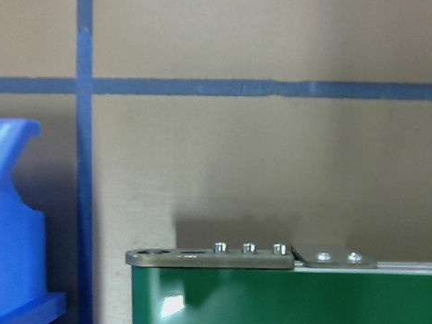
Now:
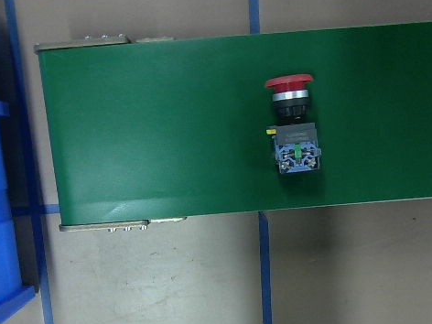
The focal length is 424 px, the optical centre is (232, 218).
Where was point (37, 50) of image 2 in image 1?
[131, 265]
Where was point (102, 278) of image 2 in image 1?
out of view
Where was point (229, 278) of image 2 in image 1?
out of view
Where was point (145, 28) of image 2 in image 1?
[289, 198]
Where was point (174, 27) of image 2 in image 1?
[335, 200]
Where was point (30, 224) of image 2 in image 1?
out of view
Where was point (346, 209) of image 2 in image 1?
out of view
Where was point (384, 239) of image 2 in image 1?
out of view
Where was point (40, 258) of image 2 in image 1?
out of view
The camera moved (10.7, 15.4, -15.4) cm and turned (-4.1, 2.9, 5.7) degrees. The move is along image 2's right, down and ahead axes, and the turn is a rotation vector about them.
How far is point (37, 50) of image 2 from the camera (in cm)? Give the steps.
In image 1: (131, 265)
Lens distortion: small
Corrected for the turn = (131, 265) rotated by (4.1, -2.9, -5.7) degrees = (112, 246)
Disparity in y = 246 - 50 = 196 px
Pixels from centre = 246 - 218 = 28 px
Depth = (focal length * move down - pixels from centre * move ahead) / disparity = (424 * 15.4 - 28 * (-15.4)) / 196 = (6529.6 - (-431.2)) / 196 = 6960.8 / 196 = 35.5 cm
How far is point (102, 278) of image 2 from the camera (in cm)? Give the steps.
In image 1: out of view, so can't triangulate
Estimated depth ~ 45.9 cm
